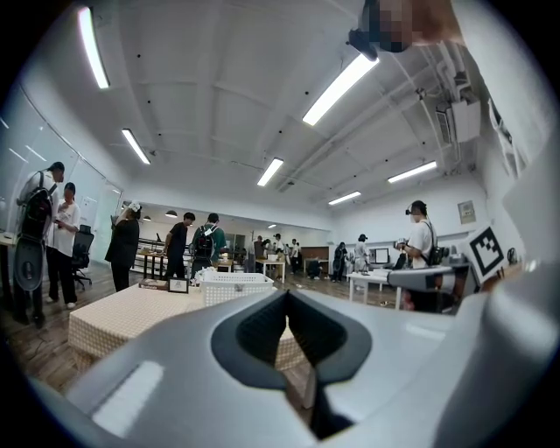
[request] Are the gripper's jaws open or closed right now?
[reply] The gripper looks partly open, with a gap between its dark jaws.
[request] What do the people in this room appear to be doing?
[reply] Several people, some wearing headsets or backpacks, seem to be standing at tables around the room, perhaps recording or testing tasks.
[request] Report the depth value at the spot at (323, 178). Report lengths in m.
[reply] The spot at (323, 178) sits about 3.9 meters away.
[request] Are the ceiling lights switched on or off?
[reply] Switched on
